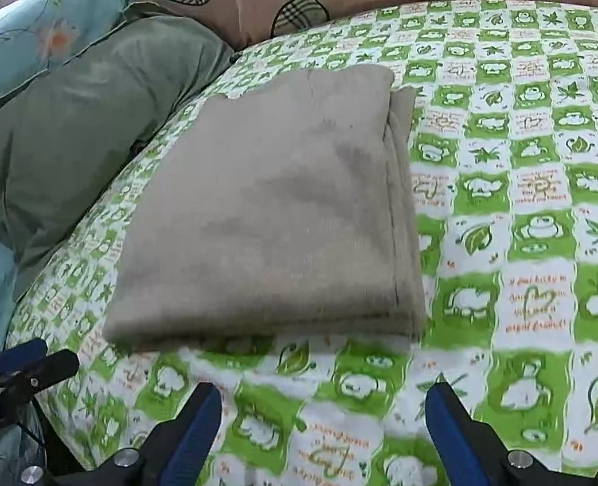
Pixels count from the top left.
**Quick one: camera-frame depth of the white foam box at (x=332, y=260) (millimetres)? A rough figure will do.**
No white foam box in this image

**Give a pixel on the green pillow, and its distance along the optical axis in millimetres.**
(x=96, y=107), 503 millimeters

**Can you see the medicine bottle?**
No

